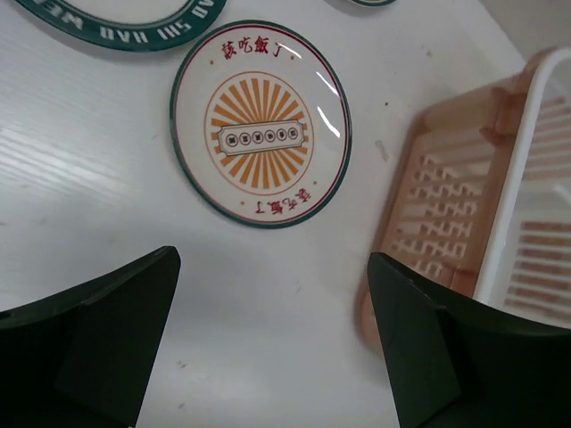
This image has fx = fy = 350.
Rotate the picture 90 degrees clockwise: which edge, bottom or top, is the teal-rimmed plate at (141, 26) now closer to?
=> top
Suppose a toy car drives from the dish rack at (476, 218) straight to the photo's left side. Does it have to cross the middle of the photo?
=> yes
